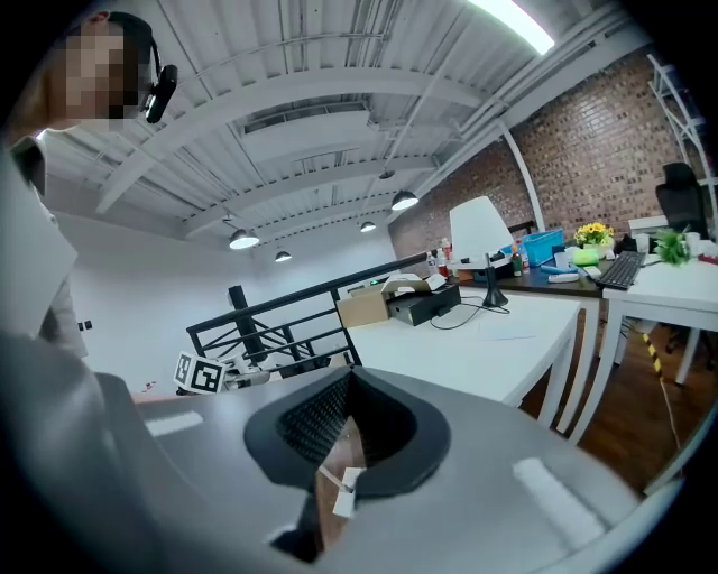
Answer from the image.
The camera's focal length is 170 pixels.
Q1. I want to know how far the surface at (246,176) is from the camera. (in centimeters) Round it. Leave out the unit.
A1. 224

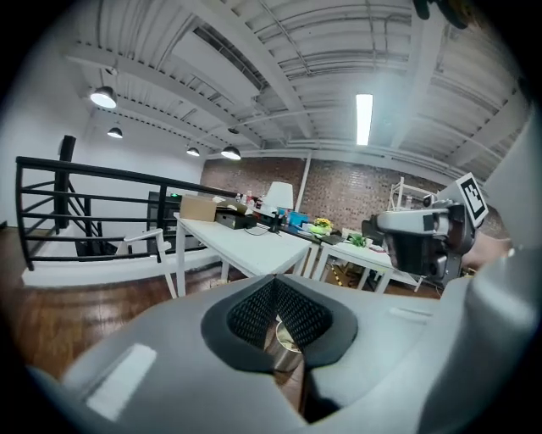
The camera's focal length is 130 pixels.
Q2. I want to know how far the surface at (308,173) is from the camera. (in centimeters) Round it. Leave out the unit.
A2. 336

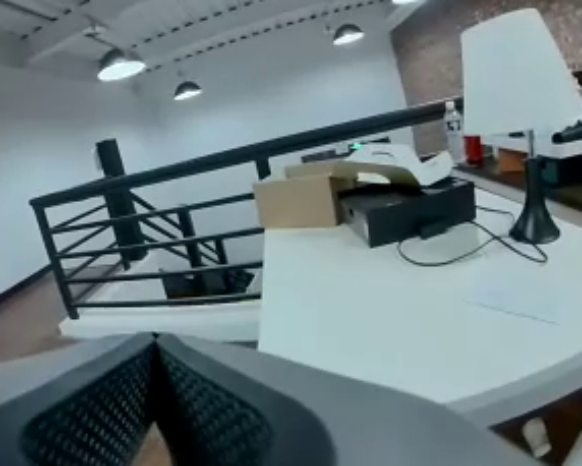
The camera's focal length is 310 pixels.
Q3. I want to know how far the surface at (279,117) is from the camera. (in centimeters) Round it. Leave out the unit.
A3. 525

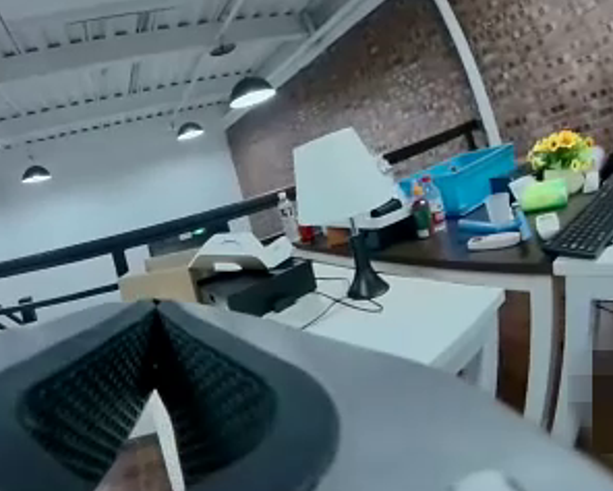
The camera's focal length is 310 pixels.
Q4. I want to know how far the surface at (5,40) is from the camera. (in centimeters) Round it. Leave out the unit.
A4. 150

